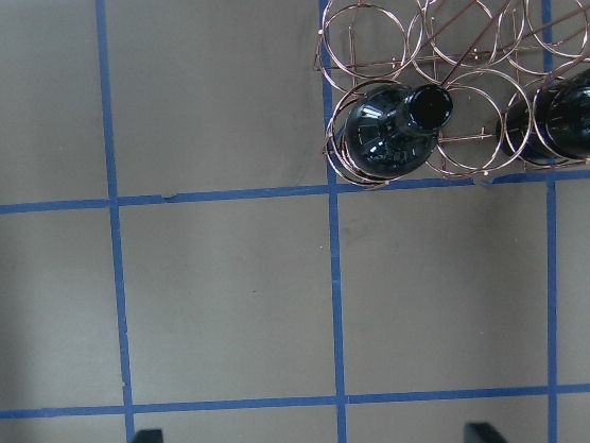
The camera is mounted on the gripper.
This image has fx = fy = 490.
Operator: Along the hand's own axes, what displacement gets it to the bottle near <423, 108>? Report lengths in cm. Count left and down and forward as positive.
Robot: -7, -13, 14
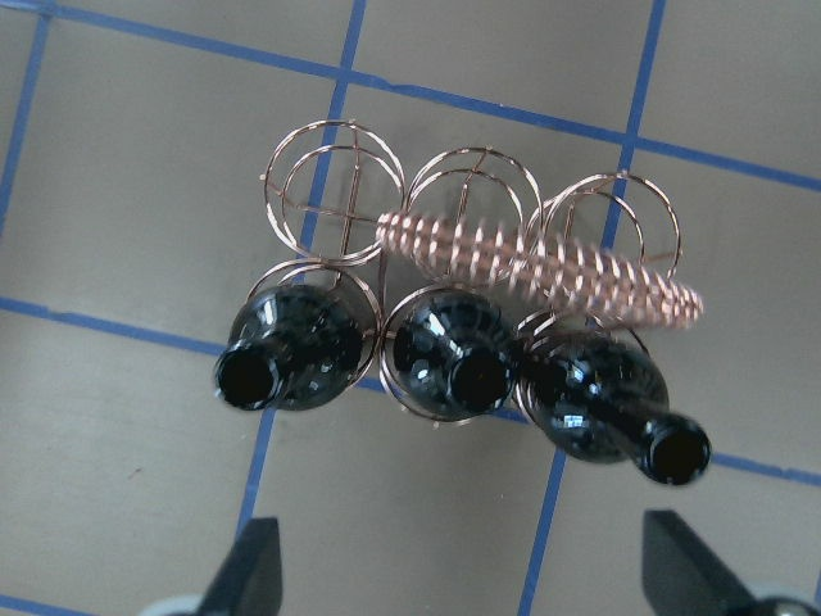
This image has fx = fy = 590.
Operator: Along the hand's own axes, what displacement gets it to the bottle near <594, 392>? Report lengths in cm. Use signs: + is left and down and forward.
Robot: -8, 0, 15
